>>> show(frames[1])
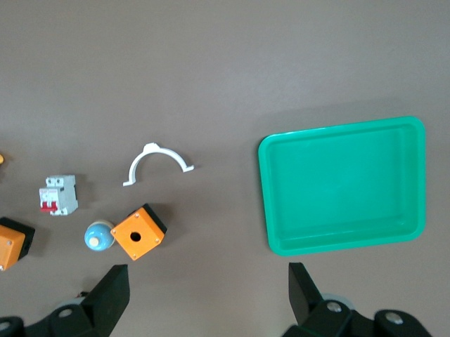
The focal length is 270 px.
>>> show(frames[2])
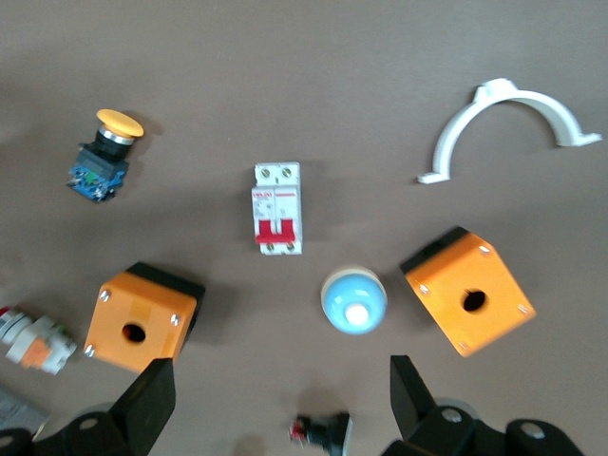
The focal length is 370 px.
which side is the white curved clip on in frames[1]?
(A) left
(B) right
A

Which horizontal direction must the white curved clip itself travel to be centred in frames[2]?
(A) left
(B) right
A

